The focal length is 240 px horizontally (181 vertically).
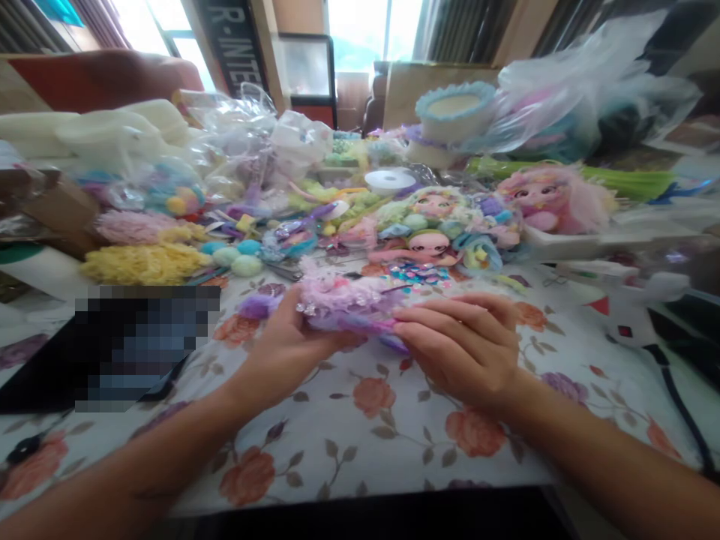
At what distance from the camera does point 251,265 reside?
32.3cm

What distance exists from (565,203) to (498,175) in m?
0.154

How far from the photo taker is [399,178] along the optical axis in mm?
432

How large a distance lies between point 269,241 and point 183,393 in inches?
9.60

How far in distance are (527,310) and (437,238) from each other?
0.174 m

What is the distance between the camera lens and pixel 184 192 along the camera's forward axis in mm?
341

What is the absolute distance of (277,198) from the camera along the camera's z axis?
0.440m

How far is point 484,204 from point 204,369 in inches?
17.75

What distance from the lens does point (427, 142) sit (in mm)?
471

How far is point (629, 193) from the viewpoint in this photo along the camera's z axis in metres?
0.408

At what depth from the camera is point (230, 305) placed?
293 millimetres

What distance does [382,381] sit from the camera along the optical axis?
0.227m

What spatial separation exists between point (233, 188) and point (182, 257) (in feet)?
0.771

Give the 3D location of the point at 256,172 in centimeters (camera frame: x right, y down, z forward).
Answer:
(-20.2, -25.4, 46.4)

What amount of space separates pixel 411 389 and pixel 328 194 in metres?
0.393

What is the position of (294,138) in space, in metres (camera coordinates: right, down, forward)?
(-0.123, -0.331, 0.448)

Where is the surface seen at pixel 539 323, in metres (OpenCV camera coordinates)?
(0.224, 0.088, 0.292)

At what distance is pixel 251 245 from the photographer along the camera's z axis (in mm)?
341
